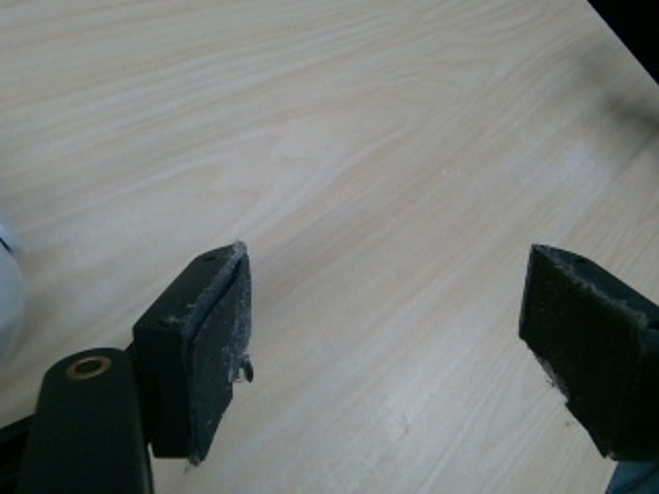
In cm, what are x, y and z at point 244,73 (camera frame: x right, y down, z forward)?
(-4.6, -9.4, 24.2)

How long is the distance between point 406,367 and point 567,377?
5.47 inches

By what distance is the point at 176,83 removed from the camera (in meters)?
0.223

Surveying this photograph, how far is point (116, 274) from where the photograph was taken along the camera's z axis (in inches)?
7.05

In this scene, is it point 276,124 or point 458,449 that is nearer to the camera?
point 458,449

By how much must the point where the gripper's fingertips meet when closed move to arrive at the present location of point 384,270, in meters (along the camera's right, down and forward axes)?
(0.014, 0.006, 0.119)

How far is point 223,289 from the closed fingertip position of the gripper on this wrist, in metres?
0.045

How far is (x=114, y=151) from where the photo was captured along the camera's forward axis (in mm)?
198

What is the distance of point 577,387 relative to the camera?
0.077 meters

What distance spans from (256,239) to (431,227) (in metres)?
0.104

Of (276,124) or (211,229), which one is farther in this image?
(276,124)

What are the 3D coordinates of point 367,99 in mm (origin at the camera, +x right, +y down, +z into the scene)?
(24, -90, 273)

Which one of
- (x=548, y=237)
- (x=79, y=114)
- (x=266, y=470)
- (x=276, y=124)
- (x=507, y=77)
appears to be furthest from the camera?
(x=507, y=77)

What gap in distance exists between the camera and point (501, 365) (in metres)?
0.238

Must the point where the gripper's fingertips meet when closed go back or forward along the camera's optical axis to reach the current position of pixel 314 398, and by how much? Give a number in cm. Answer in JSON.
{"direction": "forward", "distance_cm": 8.0}

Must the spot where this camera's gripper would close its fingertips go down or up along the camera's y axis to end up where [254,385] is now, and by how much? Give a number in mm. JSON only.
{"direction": "down", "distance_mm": 50}

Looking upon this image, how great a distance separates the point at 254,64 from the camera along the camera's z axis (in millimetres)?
247

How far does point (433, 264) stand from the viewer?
0.246 meters

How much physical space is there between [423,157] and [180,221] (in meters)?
0.152

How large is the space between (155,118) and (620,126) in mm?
395

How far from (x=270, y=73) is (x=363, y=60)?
0.069m

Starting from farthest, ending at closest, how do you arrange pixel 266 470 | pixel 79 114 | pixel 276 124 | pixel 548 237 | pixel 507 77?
1. pixel 507 77
2. pixel 548 237
3. pixel 276 124
4. pixel 79 114
5. pixel 266 470

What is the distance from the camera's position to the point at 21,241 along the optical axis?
0.170 meters

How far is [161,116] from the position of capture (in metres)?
0.213

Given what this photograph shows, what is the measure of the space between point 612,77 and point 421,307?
35.8cm

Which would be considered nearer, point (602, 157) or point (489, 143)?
point (489, 143)

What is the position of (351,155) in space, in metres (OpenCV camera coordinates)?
(0.012, -0.052, 0.251)
